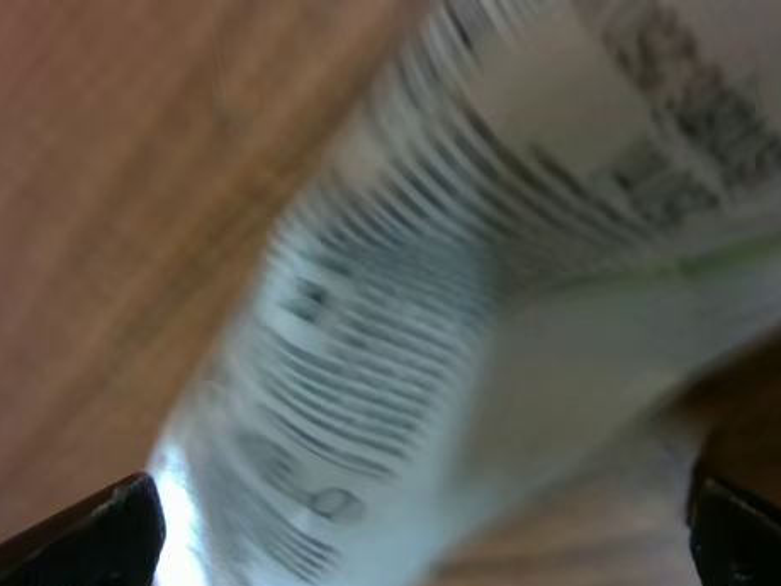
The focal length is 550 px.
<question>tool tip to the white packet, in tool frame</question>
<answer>The displacement from the fingertips to the white packet in the end-effector frame is 28 millimetres right, 56 millimetres up and 5 millimetres forward.</answer>
